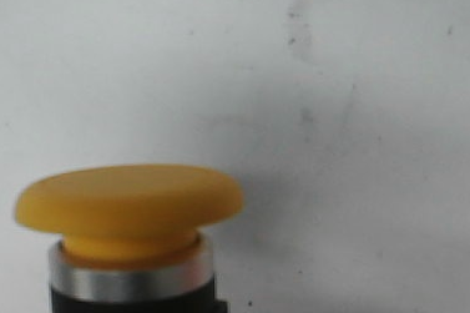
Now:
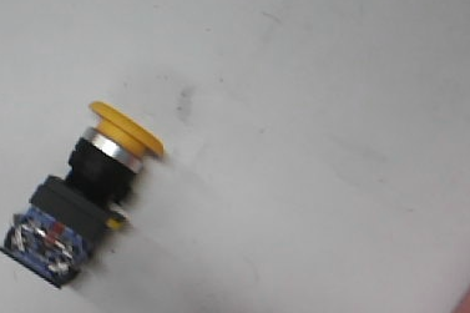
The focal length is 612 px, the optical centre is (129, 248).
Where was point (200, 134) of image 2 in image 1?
[344, 71]
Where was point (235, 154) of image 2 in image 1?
[417, 84]
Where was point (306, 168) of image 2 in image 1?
out of view
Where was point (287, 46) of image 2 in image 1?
out of view
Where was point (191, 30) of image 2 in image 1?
out of view
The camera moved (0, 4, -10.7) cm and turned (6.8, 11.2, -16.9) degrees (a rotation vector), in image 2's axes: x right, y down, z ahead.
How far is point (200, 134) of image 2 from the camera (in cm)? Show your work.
In image 1: (344, 71)
Lens distortion: small
Without the rotation = (344, 71) rotated by (-6.8, -11.2, 16.9) degrees = (243, 201)
Shift in y = 201 − 134 = 67 px
Pixels from centre = 201 − 248 = -47 px
Depth = (focal length × move down − pixels from centre × move ahead) / shift = (612 × 4 − (-47) × (-10.7)) / 67 = (2448 − 502.9) / 67 = 1945.1 / 67 = 29.0 cm
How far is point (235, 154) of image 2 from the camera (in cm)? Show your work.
In image 1: (417, 84)
Lens distortion: small
Without the rotation = (417, 84) rotated by (-6.8, -11.2, 16.9) degrees = (301, 233)
Shift in y = 233 − 154 = 79 px
Pixels from centre = 233 − 248 = -15 px
Depth = (focal length × move down − pixels from centre × move ahead) / shift = (612 × 4 − (-15) × (-10.7)) / 79 = (2448 − 160.5) / 79 = 2287.5 / 79 = 29.0 cm
